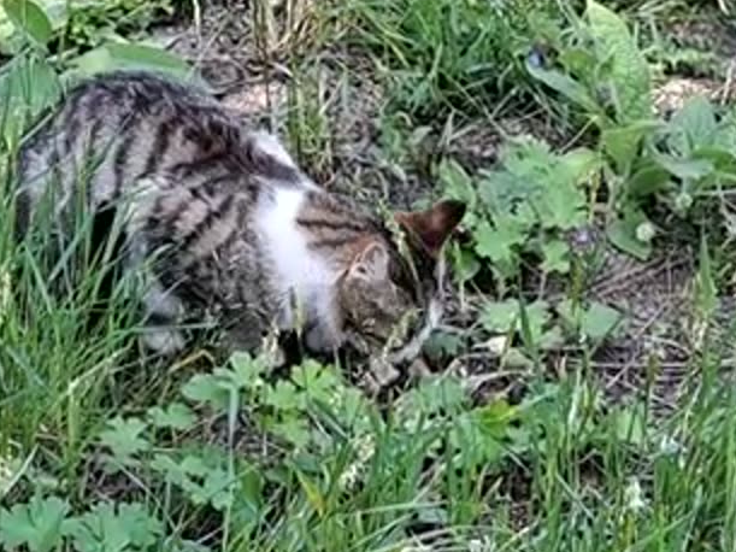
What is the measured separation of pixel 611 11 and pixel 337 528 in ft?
4.75

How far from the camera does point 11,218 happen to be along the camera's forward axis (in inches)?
116

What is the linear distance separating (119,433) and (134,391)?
18 cm

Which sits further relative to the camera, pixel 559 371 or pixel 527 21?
pixel 527 21

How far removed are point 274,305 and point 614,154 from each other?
2.11ft

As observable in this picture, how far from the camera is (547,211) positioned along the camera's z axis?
3.33m

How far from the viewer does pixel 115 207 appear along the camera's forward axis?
10.5 feet

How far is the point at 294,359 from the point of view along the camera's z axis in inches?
124

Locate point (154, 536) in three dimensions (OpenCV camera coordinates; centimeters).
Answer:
(-26, 32, 265)

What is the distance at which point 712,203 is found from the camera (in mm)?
3396

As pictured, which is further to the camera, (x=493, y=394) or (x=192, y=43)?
(x=192, y=43)

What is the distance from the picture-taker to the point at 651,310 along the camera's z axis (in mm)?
3288

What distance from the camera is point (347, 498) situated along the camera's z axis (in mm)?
2659

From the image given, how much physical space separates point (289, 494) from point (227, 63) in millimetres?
1250

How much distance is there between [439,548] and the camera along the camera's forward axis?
2.63 meters

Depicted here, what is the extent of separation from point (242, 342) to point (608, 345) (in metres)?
0.54

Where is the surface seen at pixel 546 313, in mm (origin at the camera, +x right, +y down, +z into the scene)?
(265, 56, 3192)

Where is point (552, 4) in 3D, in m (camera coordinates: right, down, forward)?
(0.32, -0.47, 3.74)

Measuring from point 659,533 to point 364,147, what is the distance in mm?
1239

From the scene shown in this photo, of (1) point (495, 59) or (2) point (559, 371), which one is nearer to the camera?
(2) point (559, 371)

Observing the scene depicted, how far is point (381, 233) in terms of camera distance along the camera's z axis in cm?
314
